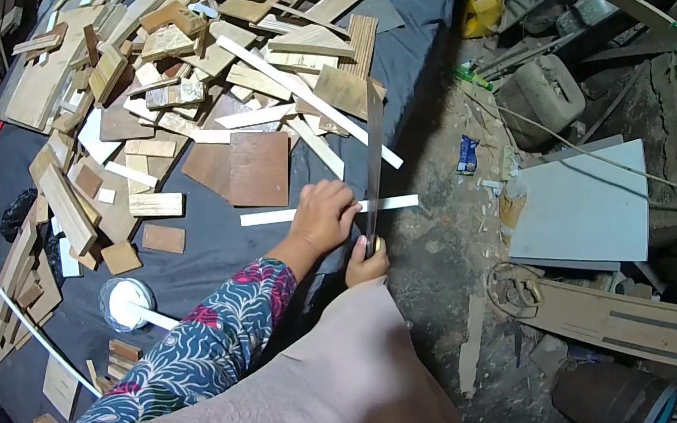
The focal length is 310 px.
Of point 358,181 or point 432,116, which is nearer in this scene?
point 358,181

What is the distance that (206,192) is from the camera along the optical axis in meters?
0.467

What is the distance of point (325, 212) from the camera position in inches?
16.71

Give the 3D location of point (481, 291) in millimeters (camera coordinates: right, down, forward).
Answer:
(614, 340, 1193)

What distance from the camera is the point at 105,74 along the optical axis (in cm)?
39.0

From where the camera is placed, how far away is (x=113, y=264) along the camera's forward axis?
0.432 m

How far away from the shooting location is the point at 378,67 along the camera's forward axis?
50.1cm

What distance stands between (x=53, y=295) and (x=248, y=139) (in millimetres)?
533

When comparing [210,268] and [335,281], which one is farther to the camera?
[335,281]

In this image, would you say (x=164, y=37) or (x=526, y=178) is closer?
(x=164, y=37)

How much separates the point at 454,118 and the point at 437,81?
0.600 ft

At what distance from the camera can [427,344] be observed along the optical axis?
1.164 metres

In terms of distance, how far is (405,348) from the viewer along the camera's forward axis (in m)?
0.391

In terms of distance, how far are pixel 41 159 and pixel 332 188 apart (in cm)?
64.2

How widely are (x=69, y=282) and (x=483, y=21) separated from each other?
5.969 feet

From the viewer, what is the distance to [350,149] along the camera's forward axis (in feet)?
1.578

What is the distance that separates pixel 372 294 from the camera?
0.484 metres

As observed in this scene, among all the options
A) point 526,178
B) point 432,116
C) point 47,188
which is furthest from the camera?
point 432,116

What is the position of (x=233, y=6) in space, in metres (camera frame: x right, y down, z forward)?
(-0.189, -0.385, 0.465)

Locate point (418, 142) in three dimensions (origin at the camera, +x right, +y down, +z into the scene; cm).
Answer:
(34.5, -28.8, 126.5)

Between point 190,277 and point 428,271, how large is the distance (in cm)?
97.3

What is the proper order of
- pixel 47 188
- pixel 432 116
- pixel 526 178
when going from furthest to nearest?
pixel 432 116, pixel 526 178, pixel 47 188

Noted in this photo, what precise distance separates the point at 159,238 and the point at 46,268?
328mm
